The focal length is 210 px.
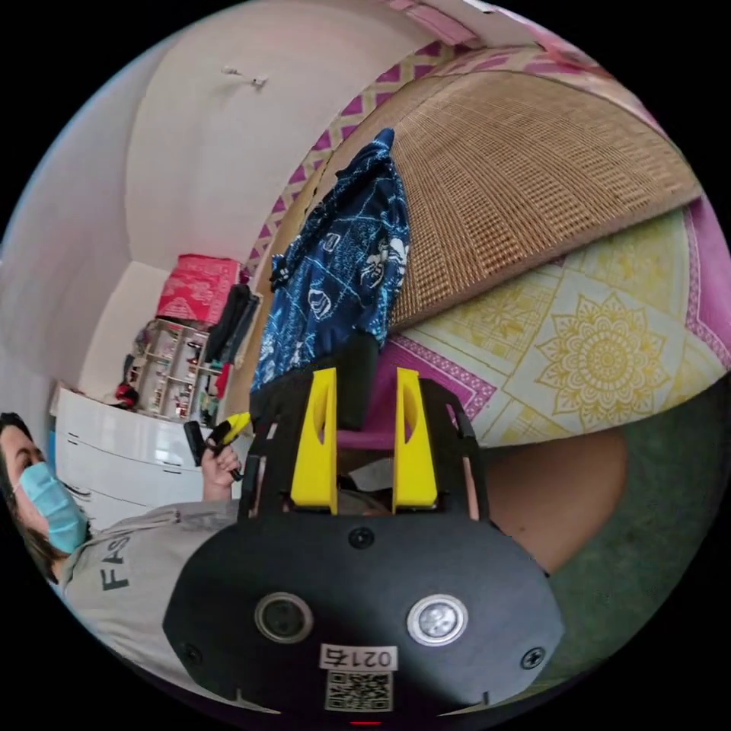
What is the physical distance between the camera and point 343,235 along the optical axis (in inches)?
14.49

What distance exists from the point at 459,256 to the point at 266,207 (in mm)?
2440

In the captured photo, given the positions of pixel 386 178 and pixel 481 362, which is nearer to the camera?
pixel 481 362

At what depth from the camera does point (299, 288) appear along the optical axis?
0.493 m

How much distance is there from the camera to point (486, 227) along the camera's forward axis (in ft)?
0.479

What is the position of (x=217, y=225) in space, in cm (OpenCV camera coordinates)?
(-169.3, -163.6, 173.2)

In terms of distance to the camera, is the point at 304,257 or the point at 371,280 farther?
the point at 304,257

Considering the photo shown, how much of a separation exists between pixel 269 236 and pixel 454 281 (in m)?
2.627

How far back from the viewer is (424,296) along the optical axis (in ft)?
0.611

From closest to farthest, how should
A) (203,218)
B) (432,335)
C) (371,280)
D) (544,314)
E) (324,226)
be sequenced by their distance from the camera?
(544,314) → (432,335) → (371,280) → (324,226) → (203,218)

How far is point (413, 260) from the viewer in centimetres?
21.0

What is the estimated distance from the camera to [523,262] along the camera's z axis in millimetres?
120

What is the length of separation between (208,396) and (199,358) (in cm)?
50.9

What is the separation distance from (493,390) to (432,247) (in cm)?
15.4

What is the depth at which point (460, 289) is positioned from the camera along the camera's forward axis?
6.21 inches

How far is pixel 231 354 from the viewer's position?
0.911m

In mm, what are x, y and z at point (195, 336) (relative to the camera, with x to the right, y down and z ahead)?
(-2169, -426, 2174)

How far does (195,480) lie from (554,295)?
2611 millimetres

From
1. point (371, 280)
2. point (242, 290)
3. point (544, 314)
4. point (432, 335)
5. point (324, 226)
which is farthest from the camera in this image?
point (242, 290)

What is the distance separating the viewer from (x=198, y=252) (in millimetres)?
2000

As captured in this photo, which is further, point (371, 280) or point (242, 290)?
point (242, 290)

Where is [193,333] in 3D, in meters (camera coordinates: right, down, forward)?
(-2.192, -0.472, 2.149)

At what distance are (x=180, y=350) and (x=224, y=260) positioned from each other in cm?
127.1
